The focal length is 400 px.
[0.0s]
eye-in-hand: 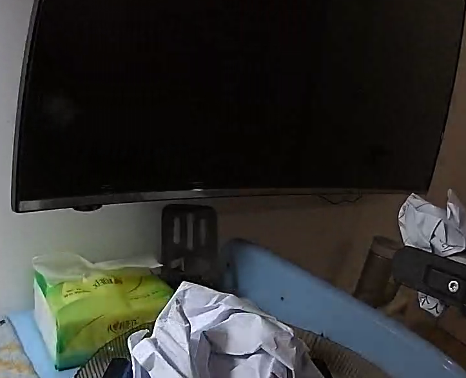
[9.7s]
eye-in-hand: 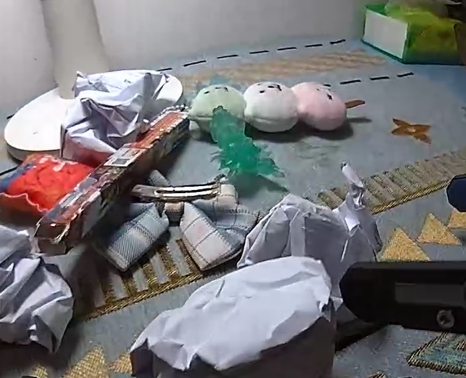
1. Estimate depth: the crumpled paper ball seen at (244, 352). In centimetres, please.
9 centimeters from the camera.
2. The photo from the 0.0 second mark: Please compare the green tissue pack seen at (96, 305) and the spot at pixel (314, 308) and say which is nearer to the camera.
The green tissue pack seen at (96, 305), I think.
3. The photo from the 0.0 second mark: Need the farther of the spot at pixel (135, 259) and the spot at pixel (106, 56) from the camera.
It would be the spot at pixel (135, 259).
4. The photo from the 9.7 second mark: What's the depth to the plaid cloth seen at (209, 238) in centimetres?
Its depth is about 19 centimeters.
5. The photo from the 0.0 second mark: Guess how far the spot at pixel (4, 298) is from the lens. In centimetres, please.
It's 35 centimeters away.
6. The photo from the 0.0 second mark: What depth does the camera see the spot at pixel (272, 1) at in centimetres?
Its depth is about 34 centimeters.
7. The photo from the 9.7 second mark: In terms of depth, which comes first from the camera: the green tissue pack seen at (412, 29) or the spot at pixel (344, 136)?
That's the spot at pixel (344, 136).
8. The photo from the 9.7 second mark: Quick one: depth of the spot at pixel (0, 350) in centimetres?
Estimated at 15 centimeters.
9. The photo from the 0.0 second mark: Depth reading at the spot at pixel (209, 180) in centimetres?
Depth: 36 centimeters.
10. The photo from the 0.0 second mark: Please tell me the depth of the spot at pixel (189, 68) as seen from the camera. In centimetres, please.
Close to 31 centimeters.
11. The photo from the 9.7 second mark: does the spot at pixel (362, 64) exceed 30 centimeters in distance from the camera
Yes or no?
yes
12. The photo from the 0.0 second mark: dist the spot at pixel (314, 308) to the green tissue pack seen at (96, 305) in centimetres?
Roughly 26 centimeters.
